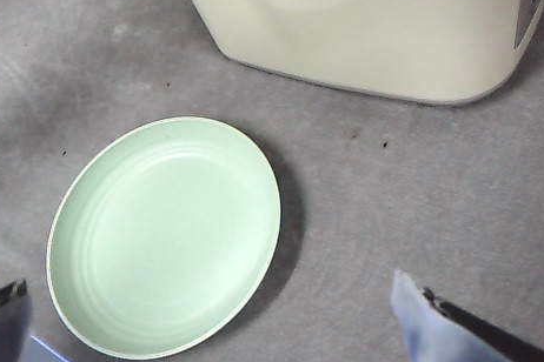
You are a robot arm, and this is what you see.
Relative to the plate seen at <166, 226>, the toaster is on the right in the image.
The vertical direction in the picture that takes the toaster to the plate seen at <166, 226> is down.
